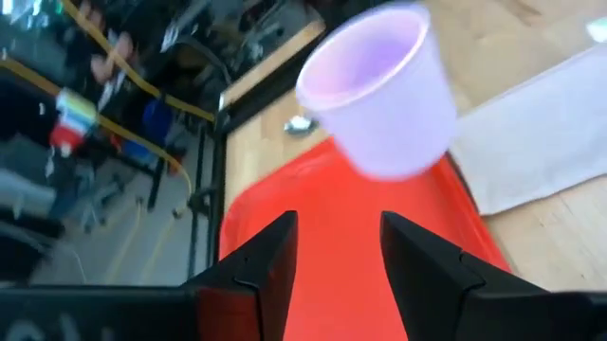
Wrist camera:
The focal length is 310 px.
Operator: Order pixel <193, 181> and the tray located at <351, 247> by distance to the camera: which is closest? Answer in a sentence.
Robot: That's the tray located at <351, 247>.
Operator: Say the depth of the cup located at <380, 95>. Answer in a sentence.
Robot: The depth is 169 mm.
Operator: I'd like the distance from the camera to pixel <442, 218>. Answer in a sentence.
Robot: The depth is 318 mm.
